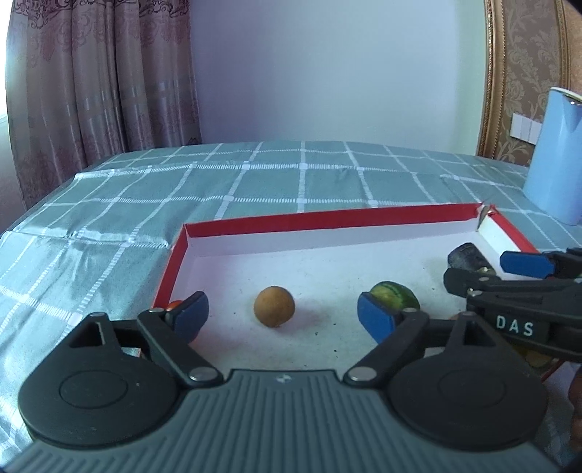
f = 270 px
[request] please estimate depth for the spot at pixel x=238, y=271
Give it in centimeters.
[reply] 22.3
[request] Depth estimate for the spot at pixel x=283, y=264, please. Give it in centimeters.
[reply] 22.9
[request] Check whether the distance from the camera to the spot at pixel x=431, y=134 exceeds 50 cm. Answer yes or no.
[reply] yes
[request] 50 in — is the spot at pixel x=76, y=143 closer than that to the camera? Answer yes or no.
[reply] yes
